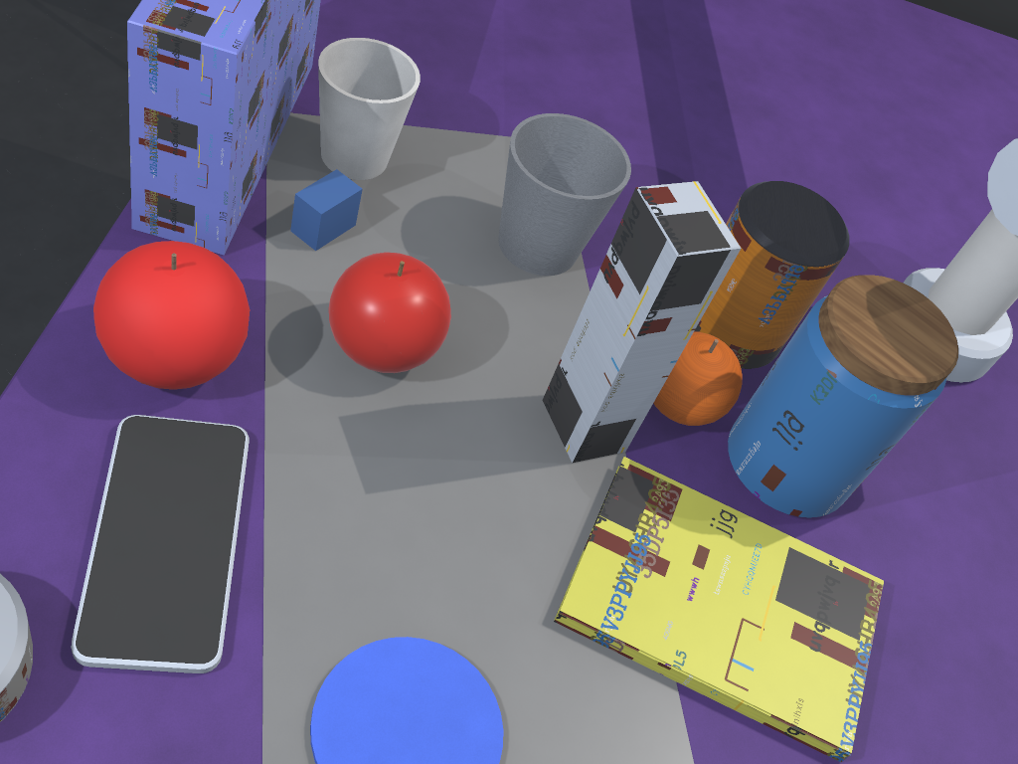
The photo places the spot at pixel (153, 664) at a depth of 539 mm.
The camera sees the book at (727, 608) at a depth of 631 mm.
The cup at (548, 214) sits 719 mm from the camera.
Ranking the spot at pixel (271, 168) and the box at (210, 107) by depth, the farther comes out as the spot at pixel (271, 168).
In this image, the depth of the spot at pixel (443, 294) is roughly 664 mm.
The spot at pixel (793, 512) is at a depth of 689 mm.
The distance from the cup at (548, 214) to the book at (727, 608) is 268 mm.
